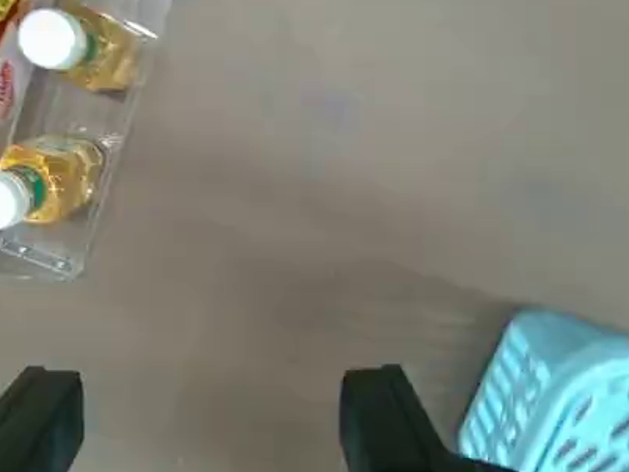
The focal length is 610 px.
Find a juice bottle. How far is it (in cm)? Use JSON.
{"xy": [46, 181], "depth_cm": 47.3}
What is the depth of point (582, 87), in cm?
54.7
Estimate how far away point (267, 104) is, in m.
0.56
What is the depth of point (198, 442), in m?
0.62
